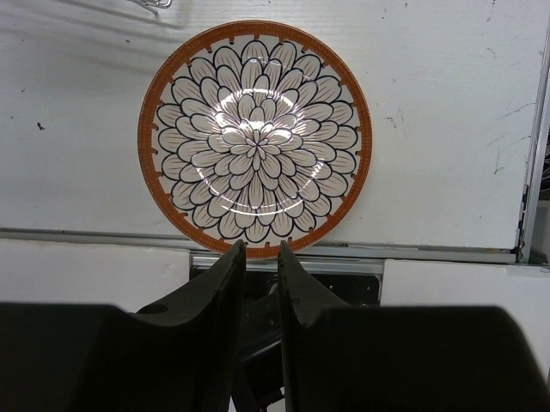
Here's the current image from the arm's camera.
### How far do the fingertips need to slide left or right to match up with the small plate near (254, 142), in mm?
left 14

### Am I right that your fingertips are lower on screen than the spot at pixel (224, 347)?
no

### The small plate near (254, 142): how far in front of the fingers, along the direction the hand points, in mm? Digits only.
170

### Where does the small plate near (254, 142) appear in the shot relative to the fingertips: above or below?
above

